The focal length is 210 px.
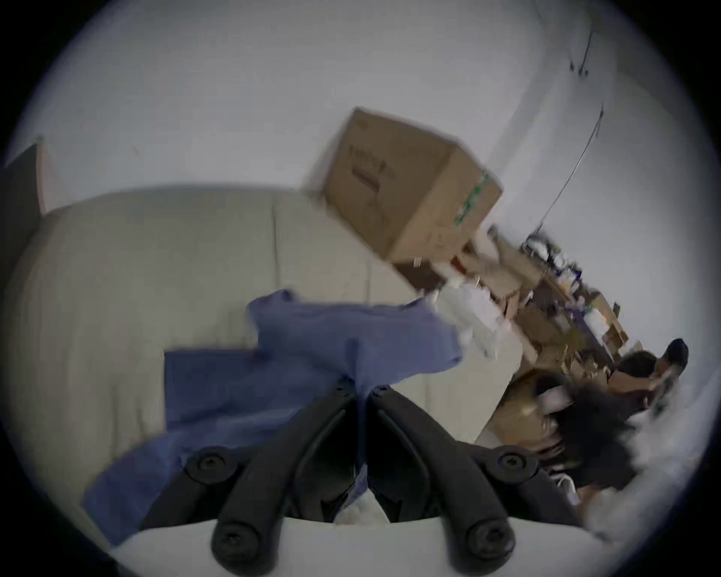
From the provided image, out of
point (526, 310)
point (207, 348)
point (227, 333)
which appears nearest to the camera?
point (207, 348)

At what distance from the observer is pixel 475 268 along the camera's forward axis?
1.086m

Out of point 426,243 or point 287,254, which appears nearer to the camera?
point 287,254

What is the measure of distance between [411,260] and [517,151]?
6.810ft

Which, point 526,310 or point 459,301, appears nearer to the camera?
point 459,301

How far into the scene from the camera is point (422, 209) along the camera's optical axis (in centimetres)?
63.2

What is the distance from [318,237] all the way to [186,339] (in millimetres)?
514

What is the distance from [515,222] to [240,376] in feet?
9.329

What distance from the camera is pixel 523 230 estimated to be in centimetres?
201.9

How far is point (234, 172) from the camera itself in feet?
2.370

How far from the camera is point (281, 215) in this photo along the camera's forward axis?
70.1 centimetres

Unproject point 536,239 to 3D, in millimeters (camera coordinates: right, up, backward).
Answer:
(2041, 586, -1888)

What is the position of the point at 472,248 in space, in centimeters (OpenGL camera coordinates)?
(64.5, 23.8, -111.8)

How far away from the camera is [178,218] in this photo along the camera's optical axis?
0.464 meters

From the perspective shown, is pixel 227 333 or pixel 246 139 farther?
pixel 246 139

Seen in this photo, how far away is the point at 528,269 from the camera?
127.1 cm

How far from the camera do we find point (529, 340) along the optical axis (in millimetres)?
1067

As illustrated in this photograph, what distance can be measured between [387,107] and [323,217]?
2.296 feet

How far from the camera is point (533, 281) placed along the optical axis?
3.940ft

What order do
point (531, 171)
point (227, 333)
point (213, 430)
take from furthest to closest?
point (531, 171)
point (227, 333)
point (213, 430)

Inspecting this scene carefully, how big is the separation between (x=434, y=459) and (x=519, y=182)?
283.8 centimetres

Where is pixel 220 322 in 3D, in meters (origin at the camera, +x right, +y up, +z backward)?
(-0.256, -0.060, -0.333)

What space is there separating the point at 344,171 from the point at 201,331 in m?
0.839
